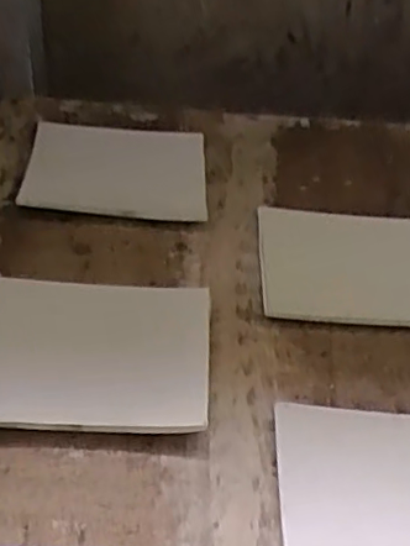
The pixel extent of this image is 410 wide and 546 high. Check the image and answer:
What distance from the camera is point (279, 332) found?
35.27 inches

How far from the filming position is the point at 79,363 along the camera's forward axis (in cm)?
80.2

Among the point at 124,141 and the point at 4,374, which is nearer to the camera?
the point at 4,374

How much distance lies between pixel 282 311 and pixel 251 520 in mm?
294

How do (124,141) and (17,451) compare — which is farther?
(124,141)

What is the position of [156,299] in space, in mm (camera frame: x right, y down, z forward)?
(-60, 34, 890)

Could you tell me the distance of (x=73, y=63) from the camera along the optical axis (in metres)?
1.428

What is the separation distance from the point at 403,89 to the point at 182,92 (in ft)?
1.456

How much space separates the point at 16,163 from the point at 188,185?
0.250 m

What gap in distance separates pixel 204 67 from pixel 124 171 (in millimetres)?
437

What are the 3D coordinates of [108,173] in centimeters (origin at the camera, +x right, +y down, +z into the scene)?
(-13.5, -13.6, 103.4)

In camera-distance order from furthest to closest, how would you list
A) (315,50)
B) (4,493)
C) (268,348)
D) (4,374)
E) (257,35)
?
(315,50), (257,35), (268,348), (4,374), (4,493)

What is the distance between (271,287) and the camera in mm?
940

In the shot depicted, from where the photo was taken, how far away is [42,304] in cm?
86.3

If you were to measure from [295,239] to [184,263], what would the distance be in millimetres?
162

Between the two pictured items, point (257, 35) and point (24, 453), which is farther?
point (257, 35)

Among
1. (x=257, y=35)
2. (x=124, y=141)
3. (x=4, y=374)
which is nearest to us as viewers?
(x=4, y=374)

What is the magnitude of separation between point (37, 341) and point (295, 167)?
0.503 m

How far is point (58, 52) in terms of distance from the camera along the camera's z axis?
1428 mm

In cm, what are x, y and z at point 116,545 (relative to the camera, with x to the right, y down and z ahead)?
(-8.5, 26.1, 67.3)

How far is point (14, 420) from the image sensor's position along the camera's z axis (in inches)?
29.45

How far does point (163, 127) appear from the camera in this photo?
1.176m

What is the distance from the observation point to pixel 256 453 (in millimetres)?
763
